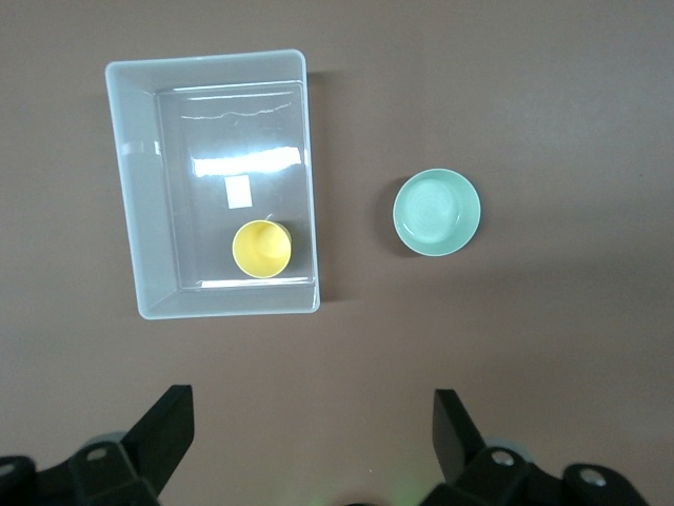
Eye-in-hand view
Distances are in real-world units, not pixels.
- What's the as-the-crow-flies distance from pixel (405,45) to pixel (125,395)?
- Straight line: 691 mm.
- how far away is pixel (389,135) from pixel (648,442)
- My estimate is 642 mm.
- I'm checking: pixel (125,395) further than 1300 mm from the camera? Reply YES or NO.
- NO
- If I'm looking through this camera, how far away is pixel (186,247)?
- Somewhere near 622 mm.
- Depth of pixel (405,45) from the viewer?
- Close to 563 mm.
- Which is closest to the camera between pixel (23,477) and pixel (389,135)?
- It looks like pixel (23,477) is nearer.
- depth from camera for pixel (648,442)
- Depth: 656 mm.
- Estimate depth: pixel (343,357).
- I'd say 644 mm.
